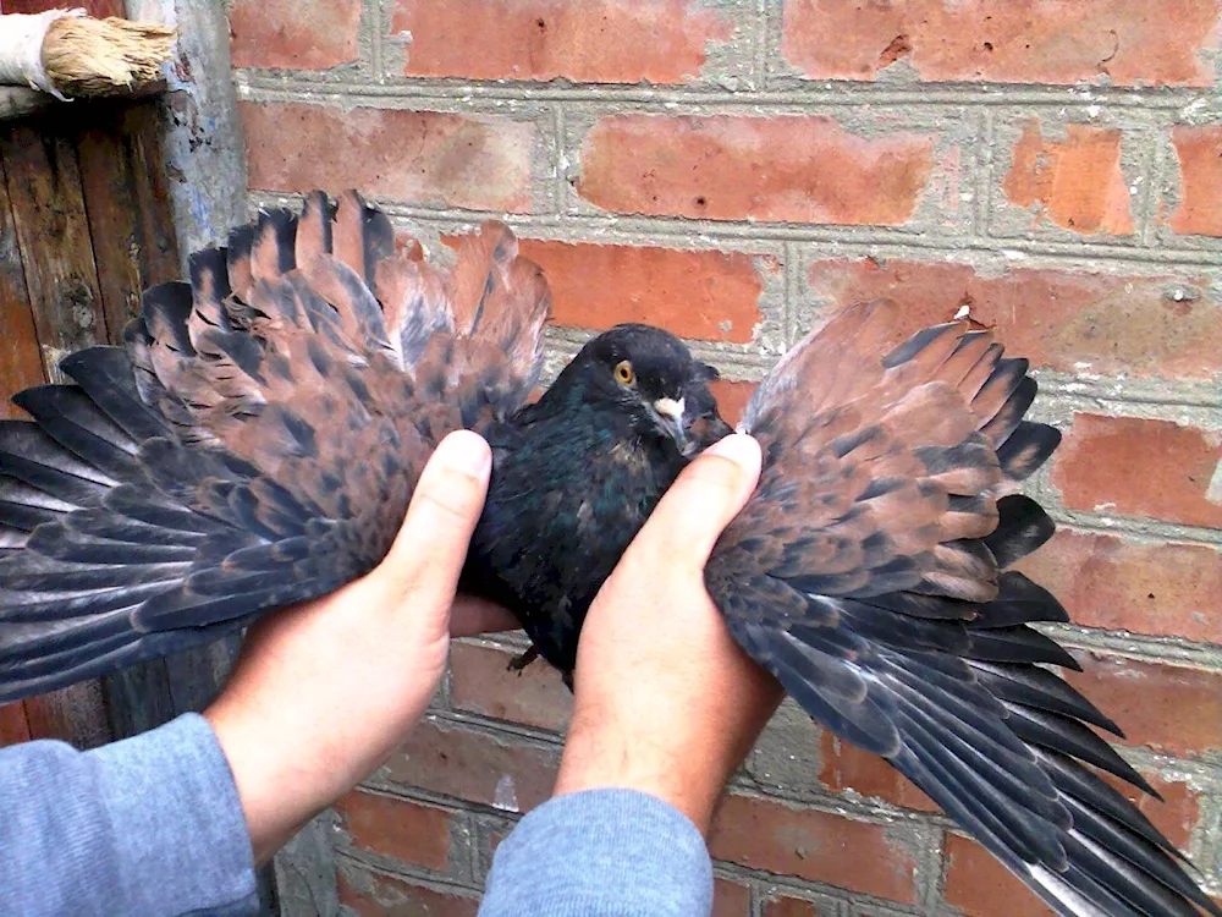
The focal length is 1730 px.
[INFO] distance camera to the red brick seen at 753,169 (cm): 112.0
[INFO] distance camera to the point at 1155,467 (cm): 107.2
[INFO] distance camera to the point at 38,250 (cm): 124.5
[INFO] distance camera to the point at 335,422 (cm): 103.5
